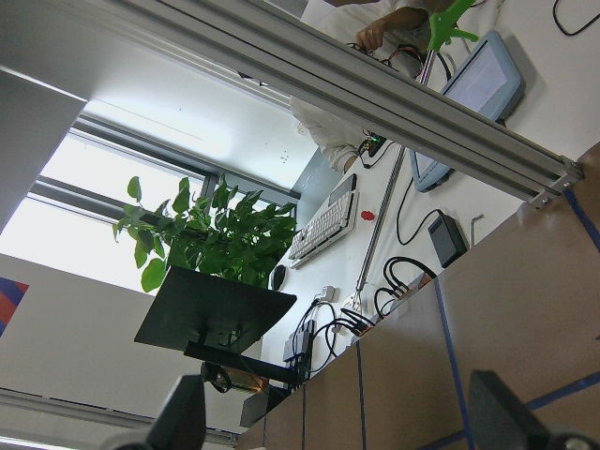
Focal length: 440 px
depth of the point at 308,287
Options: 140.3 centimetres | 89.9 centimetres
Answer: 140.3 centimetres
depth of the point at 522,129
Options: 39.8 centimetres | 74.2 centimetres | 138.5 centimetres | 258.4 centimetres
Answer: 74.2 centimetres
depth of the point at 564,350
Options: 28.4 centimetres | 10.6 centimetres | 17.3 centimetres | 46.6 centimetres
Answer: 46.6 centimetres
